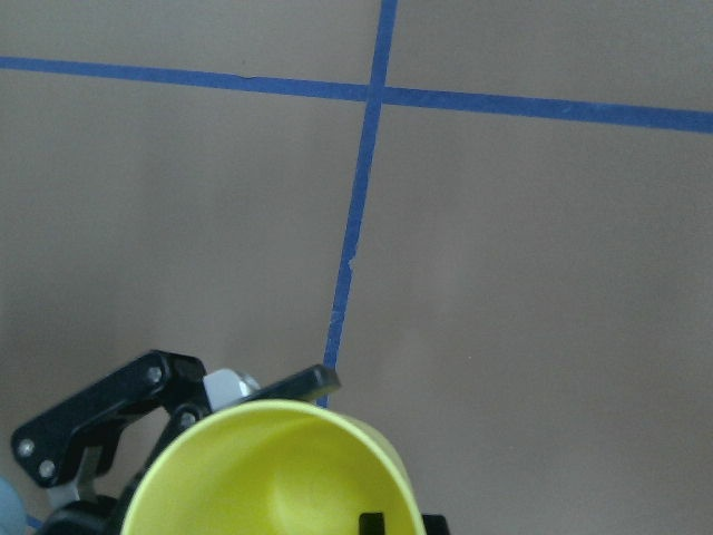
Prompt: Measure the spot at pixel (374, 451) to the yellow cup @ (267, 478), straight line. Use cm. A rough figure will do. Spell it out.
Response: seven centimetres

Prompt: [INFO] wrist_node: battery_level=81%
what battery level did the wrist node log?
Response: The wrist node logged a battery level of 81%.

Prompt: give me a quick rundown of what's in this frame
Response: A yellow cup fills much of the bottom of the frame, next to black jointed gripper parts. Behind it is a plain greyish-tan surface with blue lines crossing on it. Part of a light blue object shows at the lower left edge.

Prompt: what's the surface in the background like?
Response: It's a plain, flat greyish-tan surface.

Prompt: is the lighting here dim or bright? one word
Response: Dim

